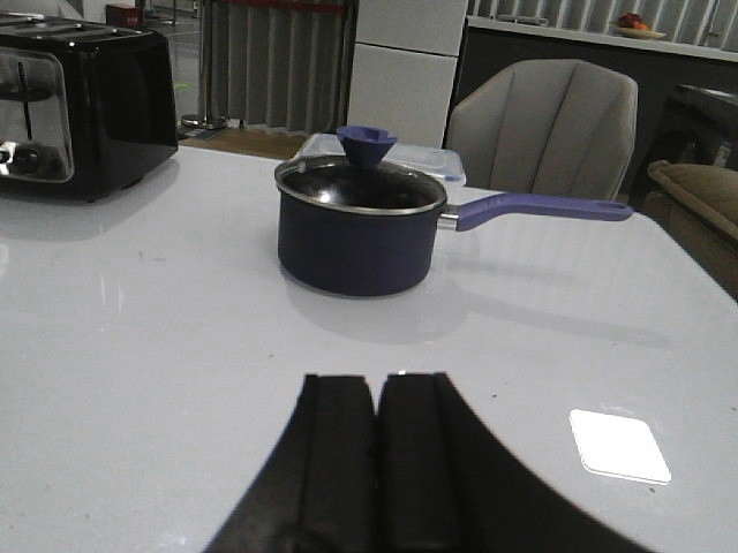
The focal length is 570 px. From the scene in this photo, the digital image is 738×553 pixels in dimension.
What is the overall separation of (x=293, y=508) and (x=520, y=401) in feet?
1.238

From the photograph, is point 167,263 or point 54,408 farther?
point 167,263

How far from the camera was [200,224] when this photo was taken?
65.5 centimetres

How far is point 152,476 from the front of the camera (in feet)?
1.062

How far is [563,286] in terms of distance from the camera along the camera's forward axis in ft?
2.019

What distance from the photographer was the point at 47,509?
297mm

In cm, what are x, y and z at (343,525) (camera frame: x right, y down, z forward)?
(-0.3, 3.4, 7.3)

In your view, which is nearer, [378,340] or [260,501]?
[260,501]

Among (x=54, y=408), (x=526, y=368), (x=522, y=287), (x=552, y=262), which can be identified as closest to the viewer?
(x=54, y=408)

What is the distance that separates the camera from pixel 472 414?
98mm

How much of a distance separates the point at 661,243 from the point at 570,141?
798 mm

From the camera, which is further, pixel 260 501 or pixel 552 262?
pixel 552 262

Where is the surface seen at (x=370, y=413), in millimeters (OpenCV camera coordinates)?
(1, 27, 101)

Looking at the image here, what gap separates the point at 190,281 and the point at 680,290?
52.8 cm

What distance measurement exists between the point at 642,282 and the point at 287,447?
25.54 inches

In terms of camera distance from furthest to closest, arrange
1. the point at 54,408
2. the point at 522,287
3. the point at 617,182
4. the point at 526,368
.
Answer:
the point at 617,182 > the point at 522,287 > the point at 526,368 > the point at 54,408

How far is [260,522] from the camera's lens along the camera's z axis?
0.073 m

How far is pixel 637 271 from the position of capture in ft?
2.216

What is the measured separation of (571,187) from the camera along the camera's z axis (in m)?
1.497

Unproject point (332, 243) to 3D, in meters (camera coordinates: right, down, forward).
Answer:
(-0.029, -0.017, 0.504)

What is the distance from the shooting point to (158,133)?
773mm

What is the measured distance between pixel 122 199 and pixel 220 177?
15.4cm

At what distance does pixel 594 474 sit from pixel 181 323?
32.4 cm
